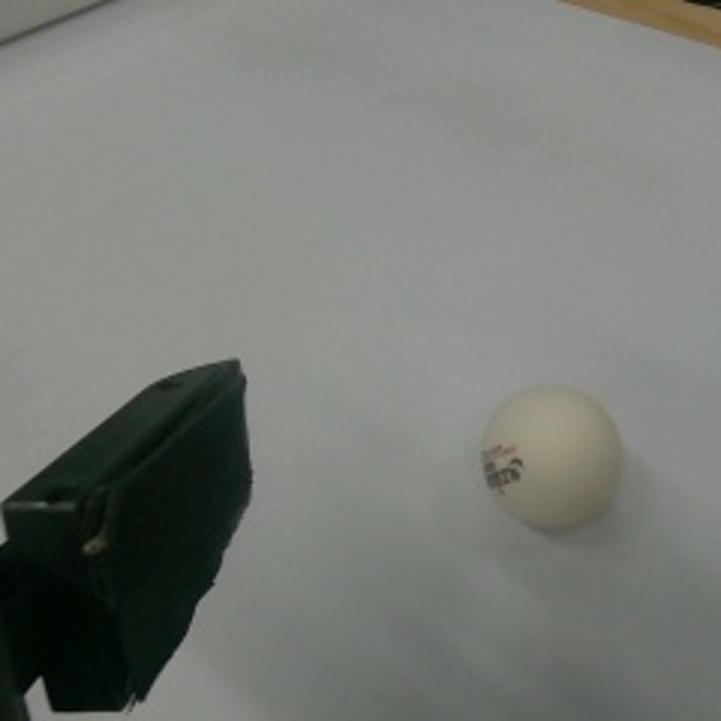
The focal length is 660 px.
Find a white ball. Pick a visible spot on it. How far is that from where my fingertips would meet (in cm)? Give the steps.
Where the fingertips would meet: pixel (510, 398), depth ≈ 11.2 cm
White ball: pixel (551, 443), depth ≈ 17.3 cm
Ahead = object depth − fingertip depth = 17.3 − 11.2 = 6.1 cm
Right of the fingertips ≈ 1.6 cm
Down from the fingertips ≈ 1.5 cm
Total distance = √(ahead² + right² + down²) = √(6.1² + 1.6² + 1.5²) = 6.5 cm
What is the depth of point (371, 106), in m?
0.350
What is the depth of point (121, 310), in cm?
25.6
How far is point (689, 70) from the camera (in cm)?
37.3
